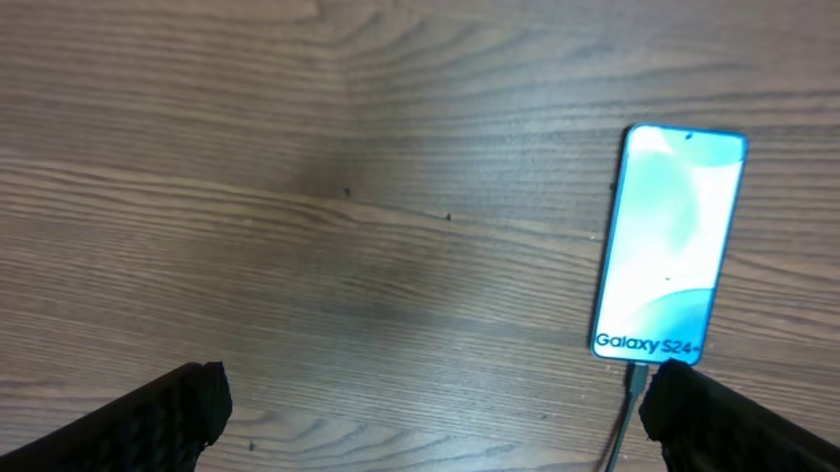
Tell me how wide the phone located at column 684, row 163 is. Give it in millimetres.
I'd say 75 mm.
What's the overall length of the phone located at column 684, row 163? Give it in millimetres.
My estimate is 155 mm.
